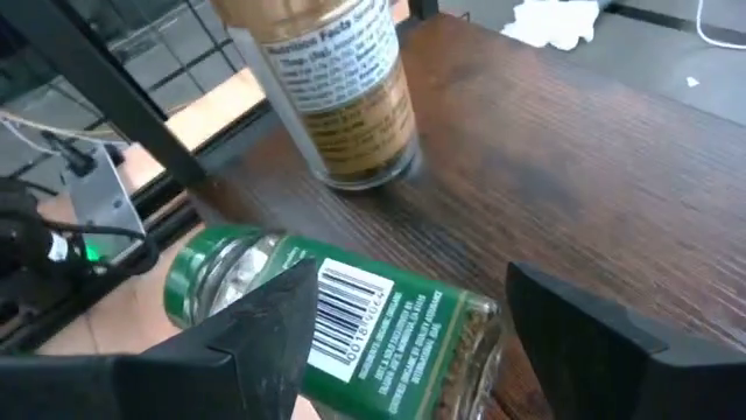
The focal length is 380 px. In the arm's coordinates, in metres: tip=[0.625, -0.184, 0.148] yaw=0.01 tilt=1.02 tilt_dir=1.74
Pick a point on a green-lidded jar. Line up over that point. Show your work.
Green-lidded jar: pixel (338, 321)
Where the gripper would land: (414, 275)
Offset right in the picture ≈ -0.021 m
Offset up in the picture ≈ -0.014 m
Picture right, in the arm's axes = (cos(yaw), sin(yaw)) = (cos(0.01), sin(0.01)) = (1.000, 0.010)
Picture up, in the arm's axes = (-sin(yaw), cos(yaw)) = (-0.010, 1.000)
Move = offset right × picture right + offset up × picture up = -0.021 × (1.000, 0.010) + (-0.014) × (-0.010, 1.000) = (-0.021, -0.014) m
Target = tip + move = (0.625, -0.184) + (-0.021, -0.014) = (0.604, -0.198) m
Length of the move = √((-0.021)² + (-0.014)²) = 0.025 m
Lined up to begin with (within 0.02 m)? 0.025 ≥ 0.02, so no
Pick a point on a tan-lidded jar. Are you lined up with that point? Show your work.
Tan-lidded jar: pixel (332, 93)
Where the gripper would land: (414, 275)
Offset right in the picture ≈ -0.021 m
Offset up in the picture ≈ 0.061 m
Picture right, in the arm's axes = (cos(yaw), sin(yaw)) = (cos(0.01), sin(0.01)) = (1.000, 0.010)
Picture up, in the arm's axes = (-sin(yaw), cos(yaw)) = (-0.010, 1.000)
Move = offset right × picture right + offset up × picture up = -0.021 × (1.000, 0.010) + 0.061 × (-0.010, 1.000) = (-0.022, 0.061) m
Target = tip + move = (0.625, -0.184) + (-0.022, 0.061) = (0.603, -0.123) m
Length of the move = √((-0.022)² + 0.061²) = 0.065 m
Lined up (within 0.02 m)? 0.065 ≥ 0.02, so no
